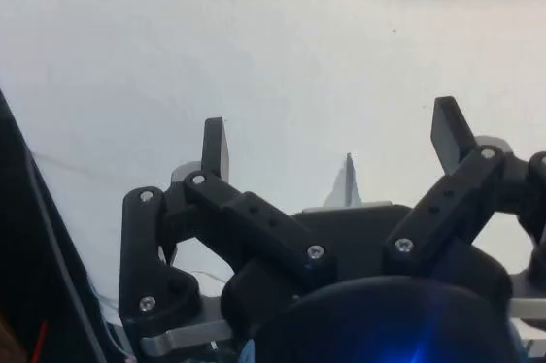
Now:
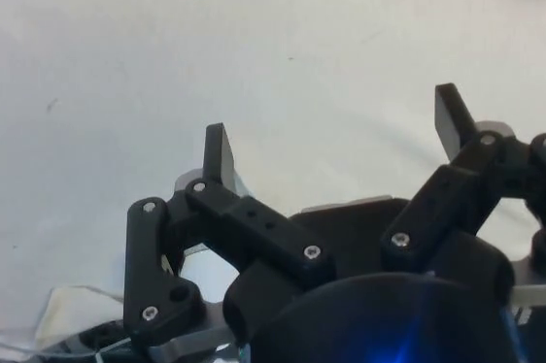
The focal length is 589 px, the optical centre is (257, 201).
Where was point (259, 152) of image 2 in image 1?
[380, 177]
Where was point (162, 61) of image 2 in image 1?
[320, 97]
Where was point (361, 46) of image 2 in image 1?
[487, 100]
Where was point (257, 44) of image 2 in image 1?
[401, 90]
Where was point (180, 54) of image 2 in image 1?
[335, 93]
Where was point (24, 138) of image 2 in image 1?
[193, 146]
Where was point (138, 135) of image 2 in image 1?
[284, 153]
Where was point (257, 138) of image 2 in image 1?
[382, 165]
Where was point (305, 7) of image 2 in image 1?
[447, 65]
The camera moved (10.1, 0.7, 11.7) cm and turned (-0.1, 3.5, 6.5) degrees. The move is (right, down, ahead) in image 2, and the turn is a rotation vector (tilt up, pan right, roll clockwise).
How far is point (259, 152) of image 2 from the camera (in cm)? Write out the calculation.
In image 1: (380, 177)
Lens distortion: small
With the camera's turn undone = (380, 177) rotated by (0.1, -3.5, -6.5) degrees = (339, 165)
Shift in x = 339 - 259 = 80 px
Pixels from centre = 339 - 257 = 82 px
Depth = (focal length × move right - pixels from centre × move ahead) / shift = (589 × 10.1 - 82 × 11.7) / 80 = (5948.9 - 959.4) / 80 = 4989.5 / 80 = 62.4 cm
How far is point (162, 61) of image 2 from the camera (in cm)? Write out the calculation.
In image 1: (320, 97)
Lens distortion: small
With the camera's turn undone = (320, 97) rotated by (0.1, -3.5, -6.5) degrees = (272, 92)
Shift in x = 272 - 162 = 110 px
Pixels from centre = 272 - 257 = 15 px
Depth = (focal length × move right - pixels from centre × move ahead) / shift = (589 × 10.1 - 15 × 11.7) / 110 = (5948.9 - 175.5) / 110 = 5773.4 / 110 = 52.5 cm
